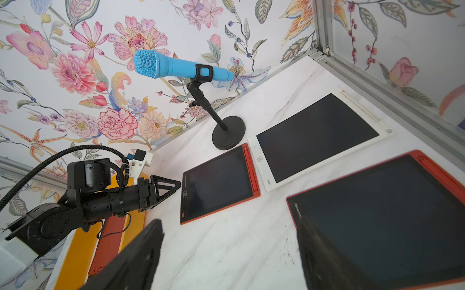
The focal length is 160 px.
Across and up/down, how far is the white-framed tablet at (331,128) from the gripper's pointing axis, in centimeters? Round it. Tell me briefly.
You'd move 22 cm to the right and 5 cm down.
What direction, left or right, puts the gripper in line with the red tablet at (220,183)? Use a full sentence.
Horizontally, the red tablet at (220,183) is offset from the gripper to the left.
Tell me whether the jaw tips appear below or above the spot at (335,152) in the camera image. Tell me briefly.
The jaw tips appear below the spot at (335,152) in the camera image.
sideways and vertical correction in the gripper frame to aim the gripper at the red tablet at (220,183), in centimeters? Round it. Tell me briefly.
You'd move 2 cm to the left and 20 cm down.
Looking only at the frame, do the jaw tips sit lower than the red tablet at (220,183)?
Yes.
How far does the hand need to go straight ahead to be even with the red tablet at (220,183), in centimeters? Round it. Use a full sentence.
The approach-axis offset between the TCP and the red tablet at (220,183) is 27 cm.
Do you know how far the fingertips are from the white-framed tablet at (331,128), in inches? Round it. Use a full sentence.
The distance separating the white-framed tablet at (331,128) from the fingertips is 14 in.
